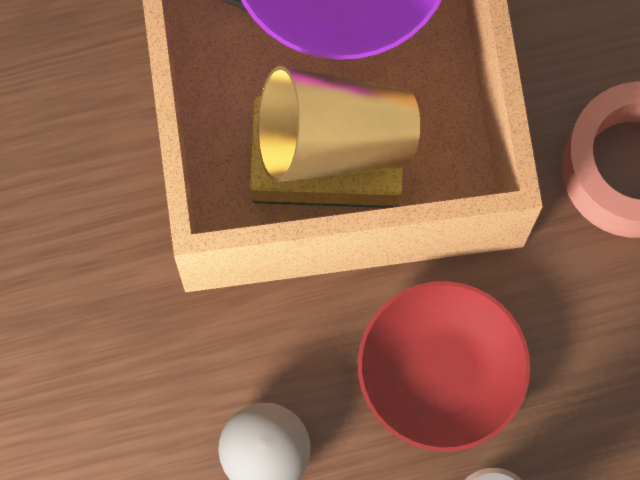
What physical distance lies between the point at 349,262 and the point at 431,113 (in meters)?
0.142

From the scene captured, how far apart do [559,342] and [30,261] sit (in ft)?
1.332

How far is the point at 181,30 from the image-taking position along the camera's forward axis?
1456 millimetres

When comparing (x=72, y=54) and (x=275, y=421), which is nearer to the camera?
(x=275, y=421)

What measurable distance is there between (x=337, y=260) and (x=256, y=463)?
6.54 inches

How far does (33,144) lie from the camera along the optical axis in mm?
1436

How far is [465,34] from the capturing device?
1457 millimetres

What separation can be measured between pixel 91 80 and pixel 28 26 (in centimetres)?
6.8

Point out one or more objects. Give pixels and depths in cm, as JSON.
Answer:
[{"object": "cup", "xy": [333, 125], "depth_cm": 130.5}]

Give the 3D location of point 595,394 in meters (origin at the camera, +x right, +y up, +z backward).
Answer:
(0.207, -0.116, -1.392)

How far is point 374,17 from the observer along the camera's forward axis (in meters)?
1.376

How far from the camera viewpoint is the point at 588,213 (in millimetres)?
1411

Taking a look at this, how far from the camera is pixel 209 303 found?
55.39 inches

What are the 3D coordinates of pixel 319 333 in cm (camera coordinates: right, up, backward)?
(0.0, -7.1, -140.2)

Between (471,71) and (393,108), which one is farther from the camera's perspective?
(471,71)

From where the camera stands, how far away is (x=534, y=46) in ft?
4.782

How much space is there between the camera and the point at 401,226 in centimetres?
130.1
